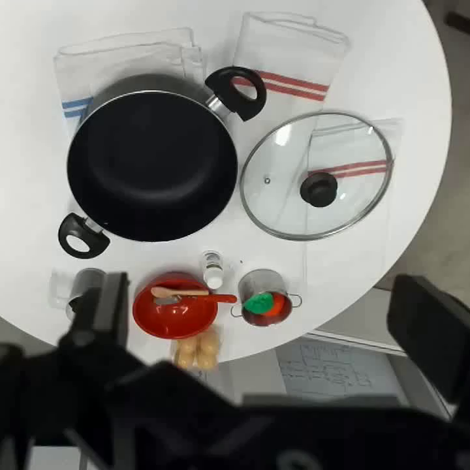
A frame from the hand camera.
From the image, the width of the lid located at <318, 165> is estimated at 0.25 m.
